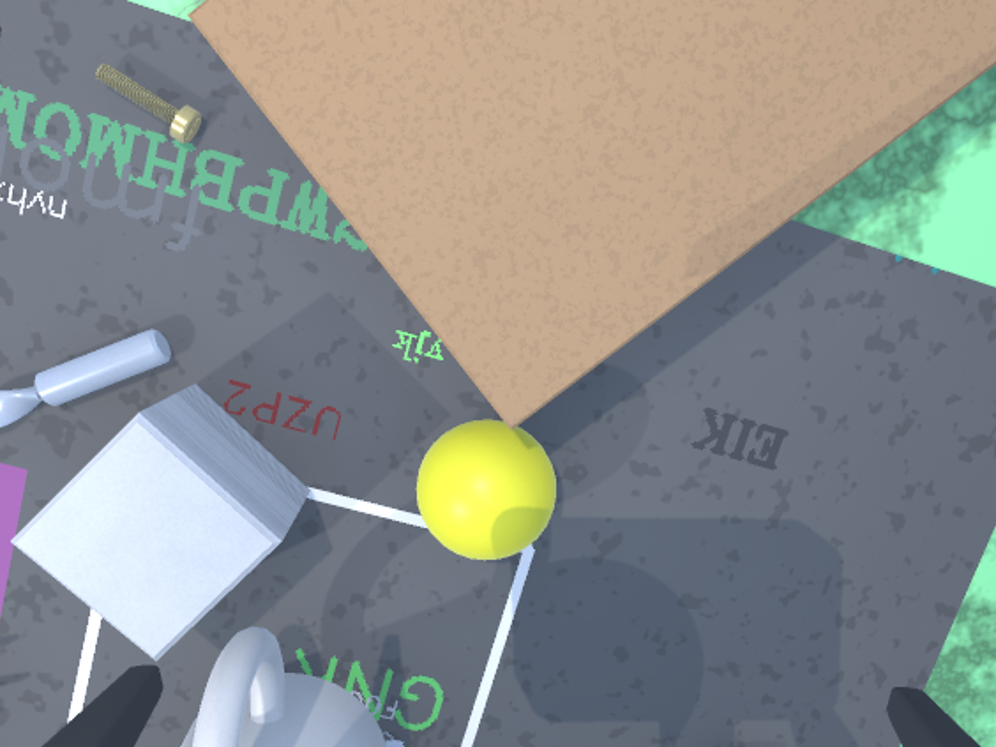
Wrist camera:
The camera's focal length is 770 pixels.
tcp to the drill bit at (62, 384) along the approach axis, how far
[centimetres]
11.9
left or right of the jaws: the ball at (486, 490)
left
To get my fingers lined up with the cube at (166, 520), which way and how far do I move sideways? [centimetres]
8.7 left
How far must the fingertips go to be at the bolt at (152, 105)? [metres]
0.184
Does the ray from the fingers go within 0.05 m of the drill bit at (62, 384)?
nope
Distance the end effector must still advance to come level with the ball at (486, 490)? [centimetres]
9.8
